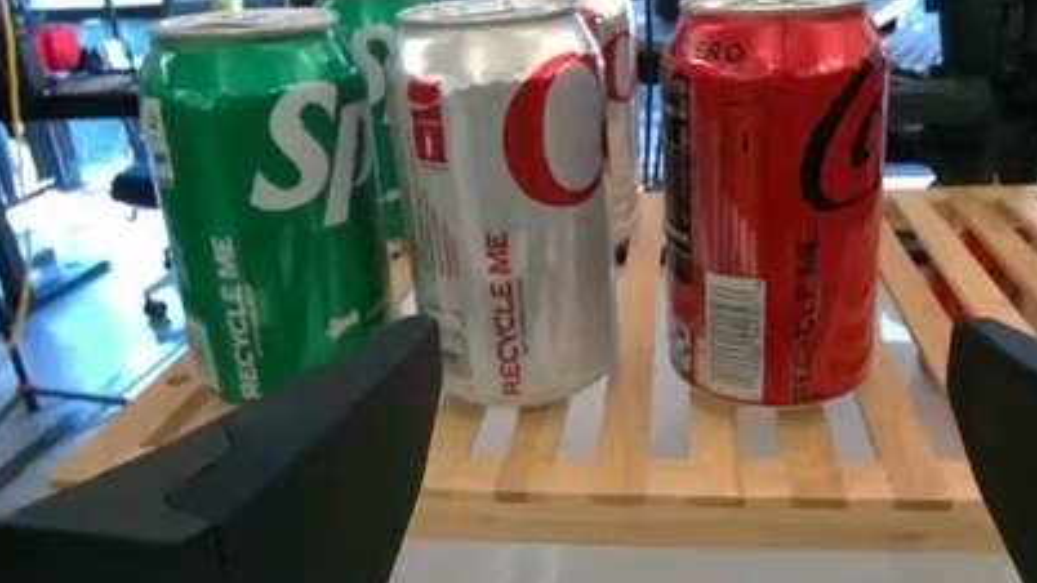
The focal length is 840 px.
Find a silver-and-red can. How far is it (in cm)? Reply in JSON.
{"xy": [493, 68], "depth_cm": 22.5}
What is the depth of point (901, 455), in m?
0.239
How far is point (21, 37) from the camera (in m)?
2.372
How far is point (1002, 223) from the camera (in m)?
0.407
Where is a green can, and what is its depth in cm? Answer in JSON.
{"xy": [259, 127], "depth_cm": 23.1}
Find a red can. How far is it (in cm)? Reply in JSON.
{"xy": [775, 68], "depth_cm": 21.6}
